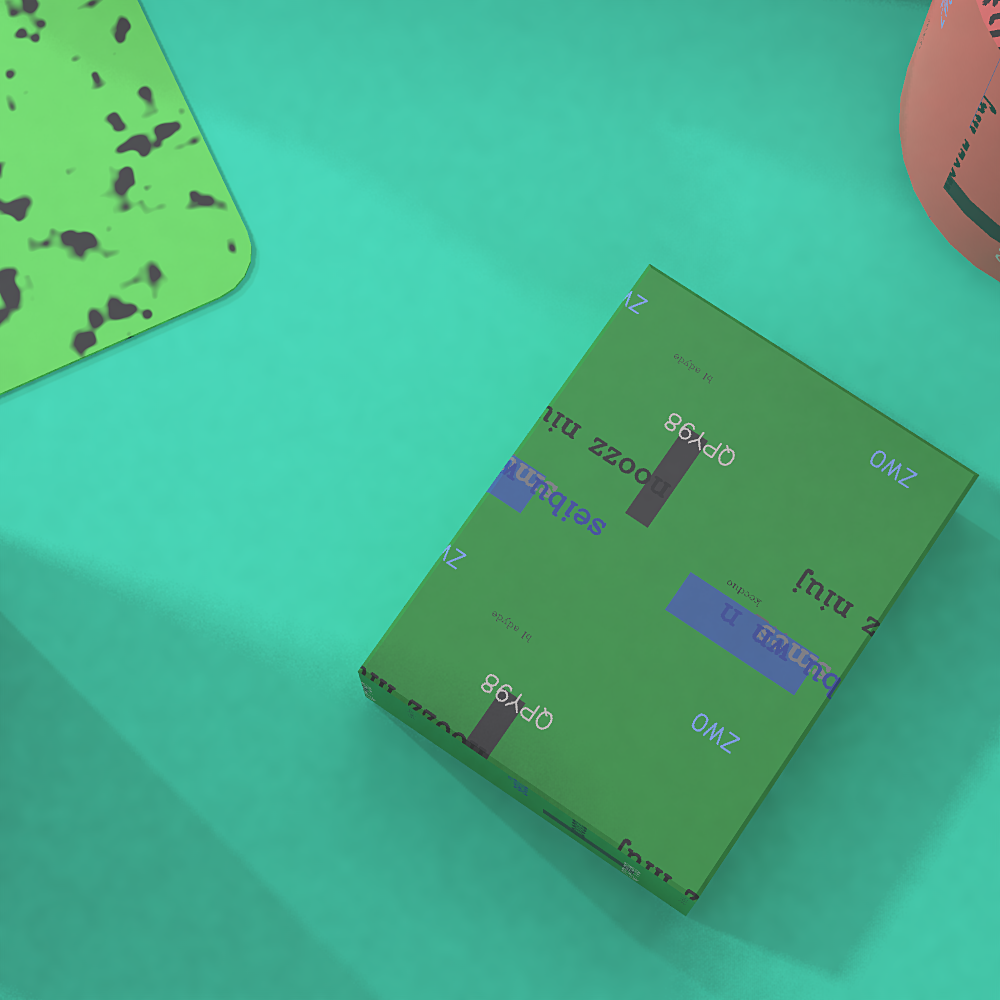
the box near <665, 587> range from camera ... 43.6 centimeters
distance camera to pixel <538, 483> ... 44.1 centimeters
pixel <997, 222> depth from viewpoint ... 45.1 centimeters
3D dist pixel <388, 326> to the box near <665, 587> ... 8.1 centimeters
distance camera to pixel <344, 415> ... 47.1 centimeters
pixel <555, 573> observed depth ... 43.7 centimeters
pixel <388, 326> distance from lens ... 47.6 centimeters
